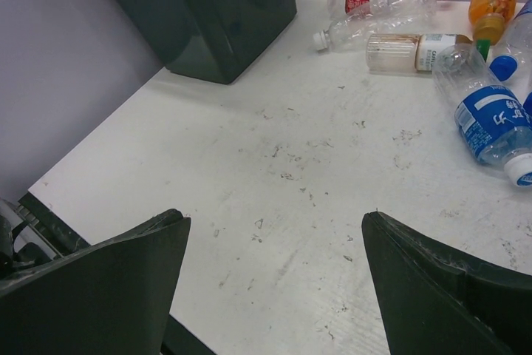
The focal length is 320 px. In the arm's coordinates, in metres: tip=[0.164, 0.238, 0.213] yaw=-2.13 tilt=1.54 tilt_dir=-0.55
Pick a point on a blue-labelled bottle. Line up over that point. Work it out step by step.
Blue-labelled bottle: pixel (497, 129)
Going straight down, the gripper lands at: (339, 326)
Offset right in the image ~ 0.196 m
Offset up in the image ~ 0.172 m
Image right, in the arm's axes = (cos(yaw), sin(yaw)) = (cos(-2.13), sin(-2.13)) = (-0.531, -0.848)
Image up, in the arm's axes = (-sin(yaw), cos(yaw)) = (0.848, -0.531)
Move = offset right * image right + offset up * image up = 0.196 * (-0.531, -0.848) + 0.172 * (0.848, -0.531) = (0.042, -0.258) m
Goal = tip + move = (0.164, 0.238) + (0.042, -0.258) = (0.206, -0.020) m
Length of the move = sqrt(0.042**2 + (-0.258)**2) = 0.261 m
Lined up to begin with (within 0.02 m)? 0.261 >= 0.02, so no
